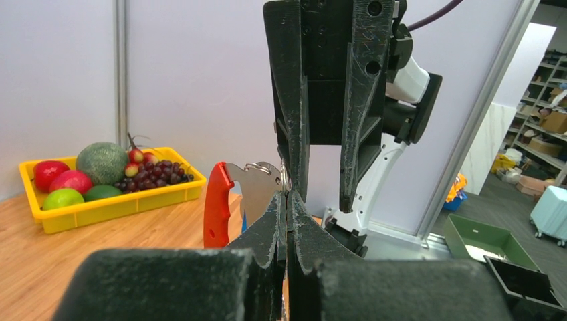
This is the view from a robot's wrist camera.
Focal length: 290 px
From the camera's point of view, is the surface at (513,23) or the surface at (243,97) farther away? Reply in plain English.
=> Probably the surface at (243,97).
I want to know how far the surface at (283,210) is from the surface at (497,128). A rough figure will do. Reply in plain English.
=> Roughly 4246 millimeters in a straight line.
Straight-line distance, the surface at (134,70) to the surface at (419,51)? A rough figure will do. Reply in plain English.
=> Looks like 834 millimeters.
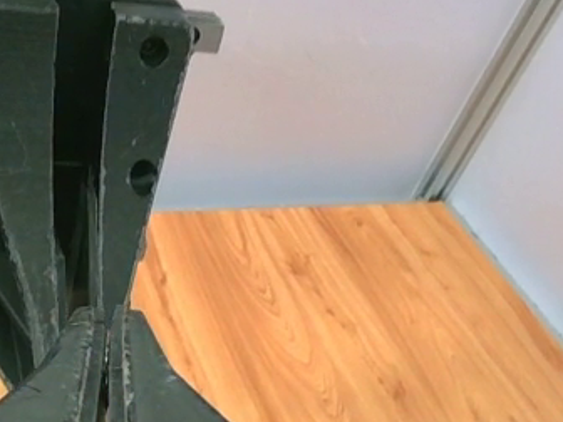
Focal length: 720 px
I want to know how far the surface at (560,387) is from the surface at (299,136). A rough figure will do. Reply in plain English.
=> Roughly 410 millimeters in a straight line.
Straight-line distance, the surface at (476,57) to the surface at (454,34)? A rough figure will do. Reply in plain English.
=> Looks like 57 millimeters.
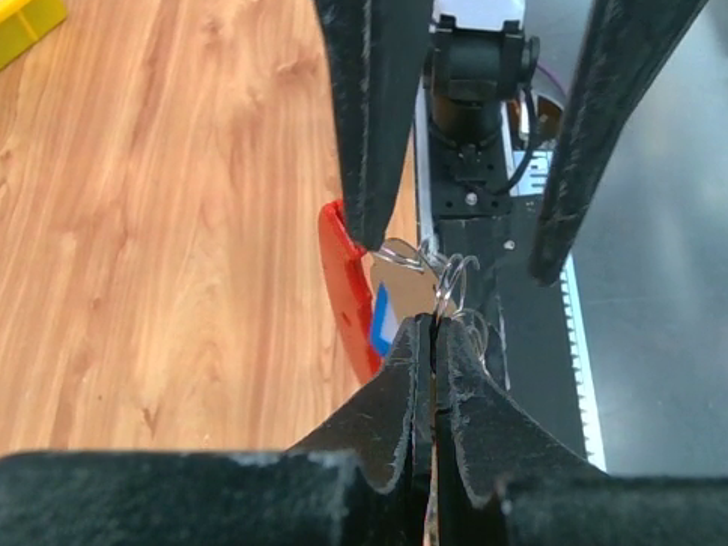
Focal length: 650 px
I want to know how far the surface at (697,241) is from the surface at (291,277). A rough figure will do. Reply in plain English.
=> Roughly 357 millimeters in a straight line.
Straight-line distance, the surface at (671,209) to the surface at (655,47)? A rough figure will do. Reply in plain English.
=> Looks like 533 millimeters.
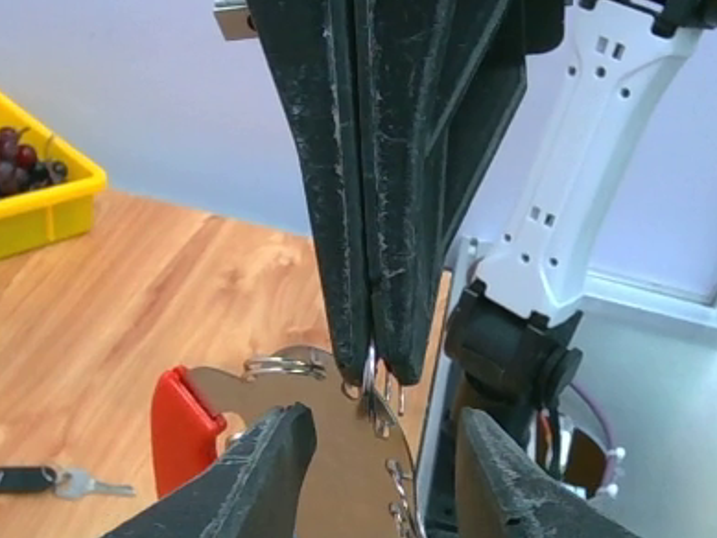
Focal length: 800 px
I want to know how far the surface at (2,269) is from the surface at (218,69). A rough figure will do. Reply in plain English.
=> Roughly 296 millimeters in a straight line.
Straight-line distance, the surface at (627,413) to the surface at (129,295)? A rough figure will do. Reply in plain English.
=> Looks like 452 millimeters.
